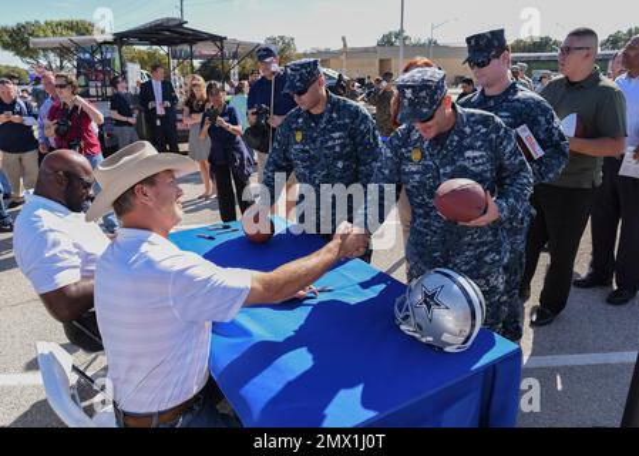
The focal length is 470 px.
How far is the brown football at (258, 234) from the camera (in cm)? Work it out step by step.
Edges: (270, 220), (258, 243)
Real size ~ 16.5 cm
Size in pixels = sqrt((270 - 258)**2 + (243 - 220)**2) = 26 px
Depth = focal length * real size / size in pixels = 470 * 16.5 / 26 = 298.3 cm
